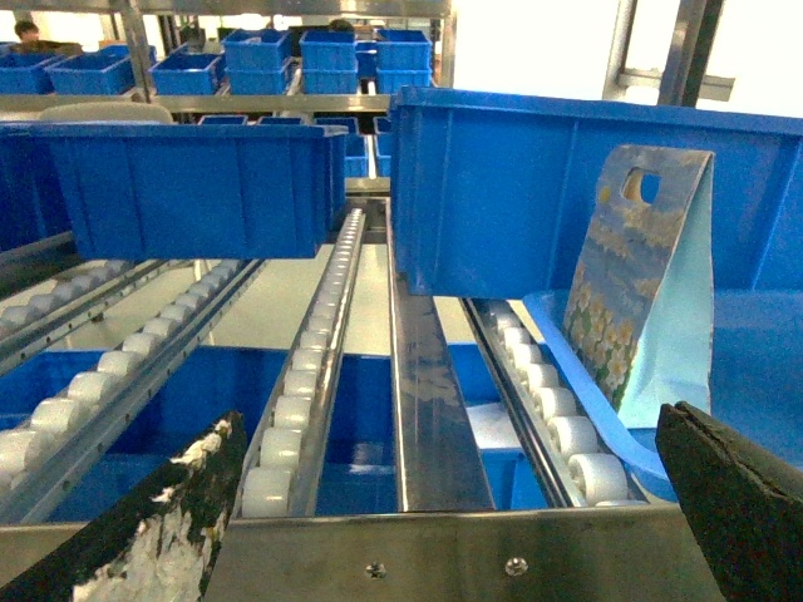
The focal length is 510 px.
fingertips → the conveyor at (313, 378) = 28.5 centimetres
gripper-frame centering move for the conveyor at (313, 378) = left: 8.3 centimetres, down: 16.2 centimetres
